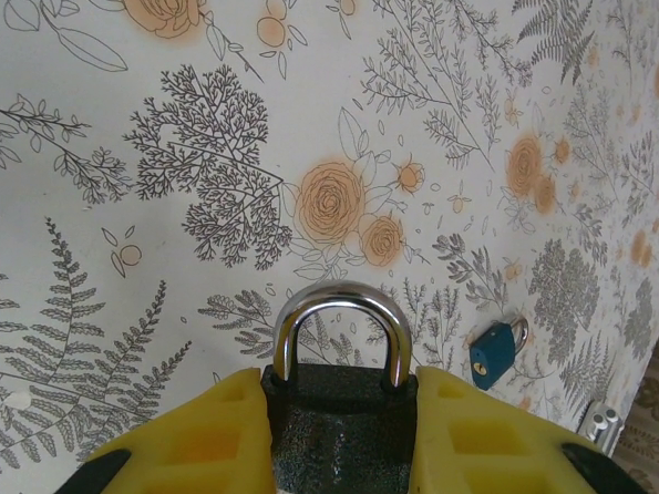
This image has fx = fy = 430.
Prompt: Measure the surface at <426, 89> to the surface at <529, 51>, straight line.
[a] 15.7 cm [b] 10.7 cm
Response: [b]

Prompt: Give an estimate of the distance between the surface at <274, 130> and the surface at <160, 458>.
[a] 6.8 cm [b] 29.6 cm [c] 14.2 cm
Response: [c]

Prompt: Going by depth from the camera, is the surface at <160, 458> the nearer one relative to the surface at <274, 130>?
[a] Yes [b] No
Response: [a]

